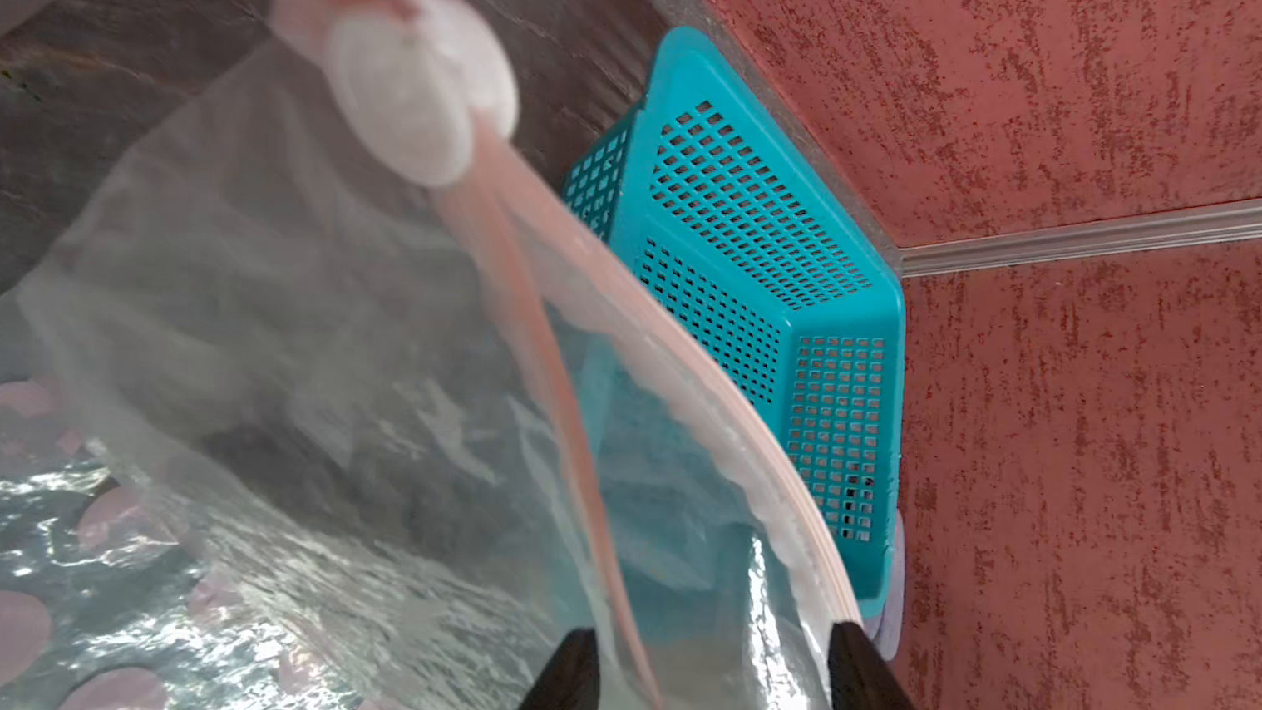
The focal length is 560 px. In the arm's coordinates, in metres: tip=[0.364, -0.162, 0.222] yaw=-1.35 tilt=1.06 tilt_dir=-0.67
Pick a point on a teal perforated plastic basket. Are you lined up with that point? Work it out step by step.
Teal perforated plastic basket: pixel (695, 188)
Going straight down, the gripper lands at: (277, 510)
Gap right in the image ~ 0.205 m
Gap up in the image ~ 0.171 m
Image right, in the arm's axes = (cos(yaw), sin(yaw)) = (cos(-1.35), sin(-1.35)) = (0.219, -0.976)
Image up, in the arm's axes = (-sin(yaw), cos(yaw)) = (0.976, 0.219)
Move = gap right * image right + gap up * image up = 0.205 * (0.219, -0.976) + 0.171 * (0.976, 0.219) = (0.212, -0.163) m
New position = tip + move = (0.364, -0.162) + (0.212, -0.163) = (0.576, -0.325) m
Length of the move = sqrt(0.212**2 + (-0.163)**2) = 0.267 m
Lined up (within 0.02 m)? 0.267 >= 0.02, so no
